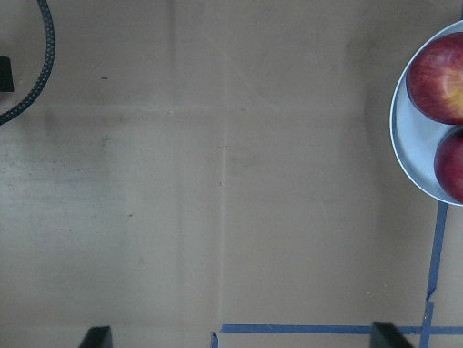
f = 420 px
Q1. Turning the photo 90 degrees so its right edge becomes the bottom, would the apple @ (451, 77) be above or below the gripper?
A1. below

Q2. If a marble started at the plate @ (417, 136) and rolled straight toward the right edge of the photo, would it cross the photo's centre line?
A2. no

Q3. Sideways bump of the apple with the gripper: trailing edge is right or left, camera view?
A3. left

